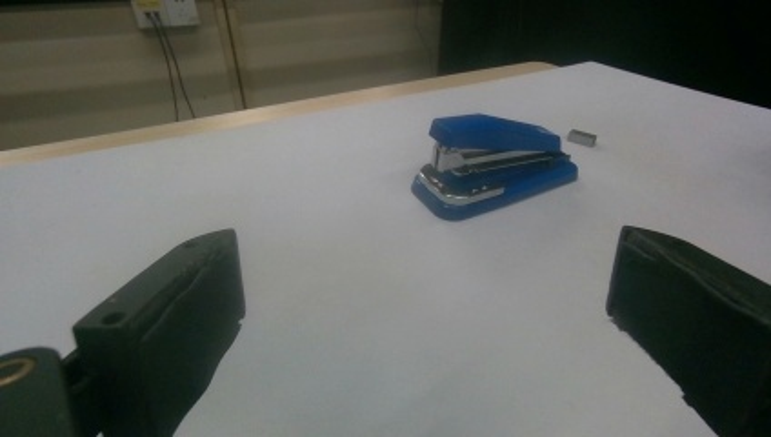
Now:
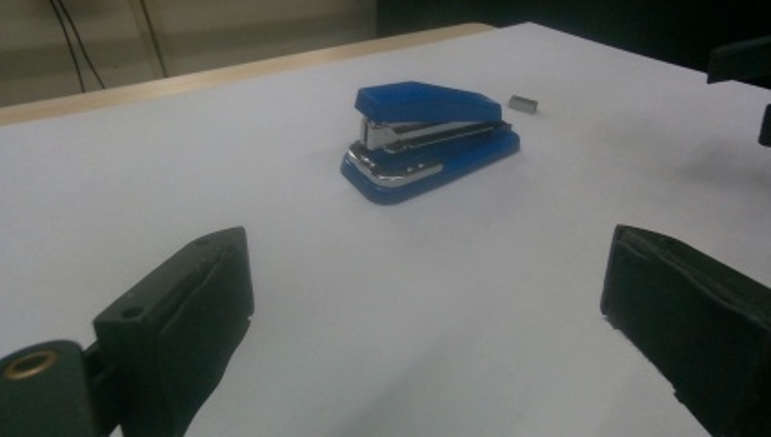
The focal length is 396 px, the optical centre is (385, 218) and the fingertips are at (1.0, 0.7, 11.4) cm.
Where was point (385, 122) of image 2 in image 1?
[455, 148]
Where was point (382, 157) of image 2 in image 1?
[450, 179]
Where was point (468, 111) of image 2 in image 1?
[529, 142]
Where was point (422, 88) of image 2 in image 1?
[489, 119]
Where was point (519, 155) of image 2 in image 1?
[577, 183]
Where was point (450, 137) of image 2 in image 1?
[511, 164]
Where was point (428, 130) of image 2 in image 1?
[492, 157]
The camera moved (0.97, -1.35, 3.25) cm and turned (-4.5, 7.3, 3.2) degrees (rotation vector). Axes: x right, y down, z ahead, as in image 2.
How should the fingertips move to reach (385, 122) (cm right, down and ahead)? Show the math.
Same point in image 1: (455, 148)
Lens distortion: small
Corrected for the turn = (455, 148) rotated by (4.5, -7.3, -3.2) degrees = (400, 114)
Shift in x = 400 − 385 = 15 px
Pixels from centre = 400 − 385 = 15 px
Depth = (focal length × move right − pixels from centre × move ahead) ÷ shift = (396 × 0.97 − 15 × 3.25) ÷ 15 = (384.12 − 48.75) ÷ 15 = 335.37 ÷ 15 = 22.4 cm
Right of the camera = (x − centre x) × depth ÷ focal length = (385 − 385) × 22.4 ÷ 396 = 0.0 cm
Down from the camera = (y − centre y) × depth ÷ focal length = (122 − 218) × 22.4 ÷ 396 = -5.4 cm
From the fingertips = (right, down, depth) − fingertips = (0.0, -5.4, 22.4) − (1.0, 0.7, 11.4) = (-1.0, -6.1, 11.0) cm
If I closed now, would that point be between the fingertips? no
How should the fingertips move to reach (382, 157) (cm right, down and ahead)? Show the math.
Same point in image 1: (450, 179)
Lens distortion: small
Corrected for the turn = (450, 179) rotated by (4.5, -7.3, -3.2) degrees = (396, 146)
Shift in x = 396 − 382 = 14 px
Pixels from centre = 396 − 385 = 11 px
Depth = (focal length × move right − pixels from centre × move ahead) ÷ shift = (396 × 0.97 − 11 × 3.25) ÷ 14 = (384.12 − 35.75) ÷ 14 = 348.37 ÷ 14 = 24.9 cm
Right of the camera = (x − centre x) × depth ÷ focal length = (382 − 385) × 24.9 ÷ 396 = -0.2 cm
Down from the camera = (y − centre y) × depth ÷ focal length = (157 − 218) × 24.9 ÷ 396 = -3.8 cm
From the fingertips = (right, down, depth) − fingertips = (-0.2, -3.8, 24.9) − (1.0, 0.7, 11.4) = (-1.2, -4.5, 13.5) cm
If I closed now, would that point be between the fingertips? no
